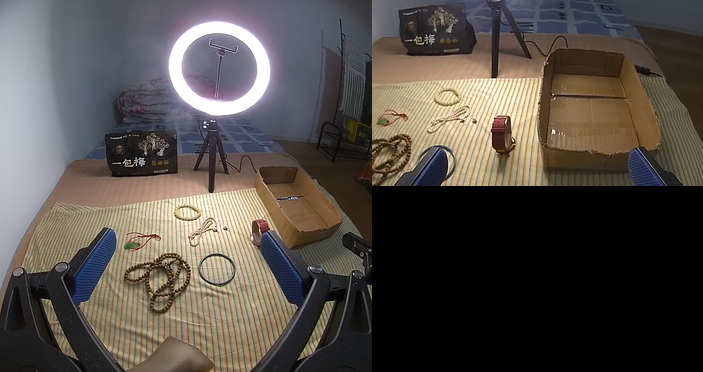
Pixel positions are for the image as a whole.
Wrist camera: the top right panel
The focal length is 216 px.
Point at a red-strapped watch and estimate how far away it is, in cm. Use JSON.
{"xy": [502, 133], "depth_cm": 28.9}
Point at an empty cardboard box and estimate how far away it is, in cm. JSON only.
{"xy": [595, 112], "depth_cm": 37.4}
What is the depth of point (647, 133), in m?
0.295
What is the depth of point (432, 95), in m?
0.428
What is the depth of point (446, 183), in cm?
26.8
